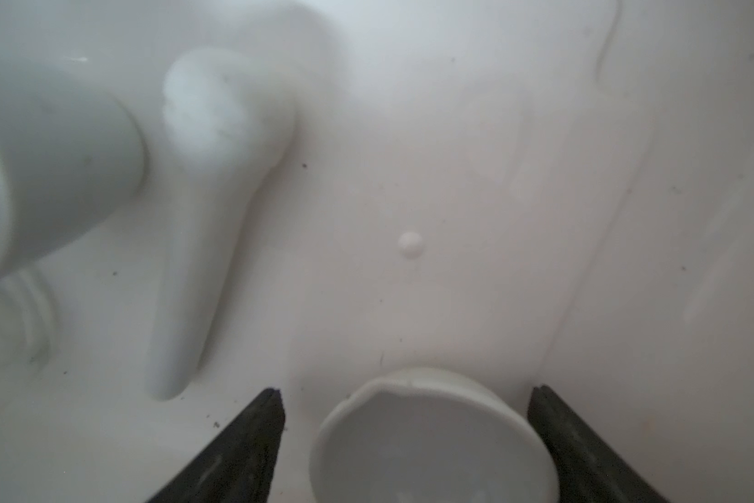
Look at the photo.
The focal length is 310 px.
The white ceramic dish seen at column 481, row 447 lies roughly 1 inch from the fingertips.
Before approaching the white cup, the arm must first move 3 inches to the left and 3 inches up.
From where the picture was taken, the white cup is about 2 inches away.
